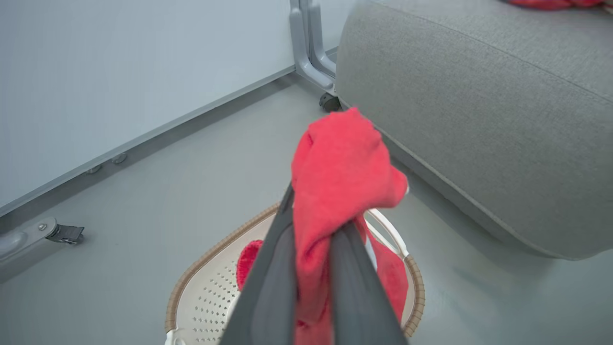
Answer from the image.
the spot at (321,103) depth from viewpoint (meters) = 0.702
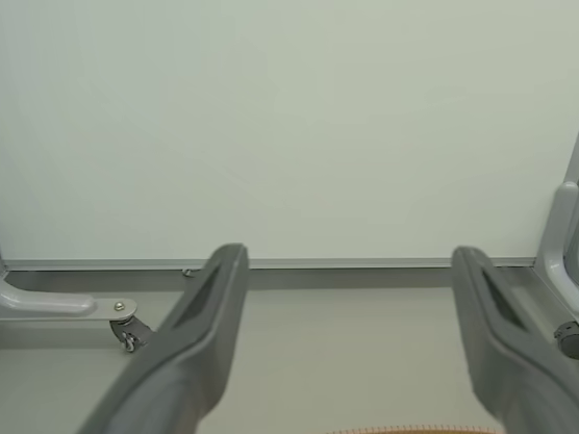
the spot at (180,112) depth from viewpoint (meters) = 0.766
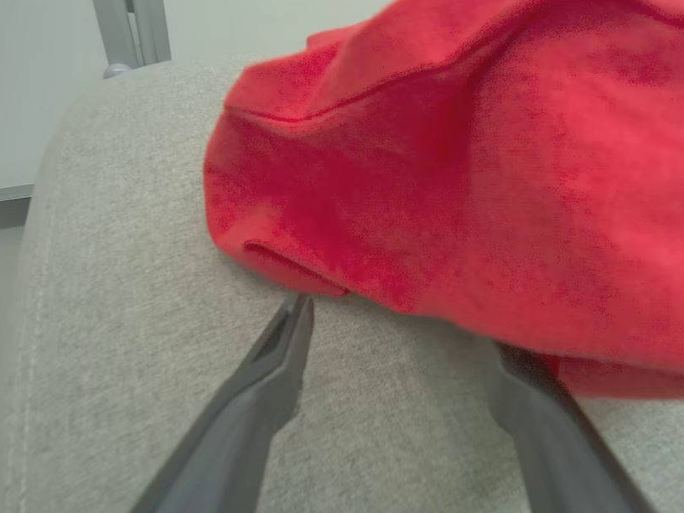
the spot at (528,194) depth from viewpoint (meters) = 0.074
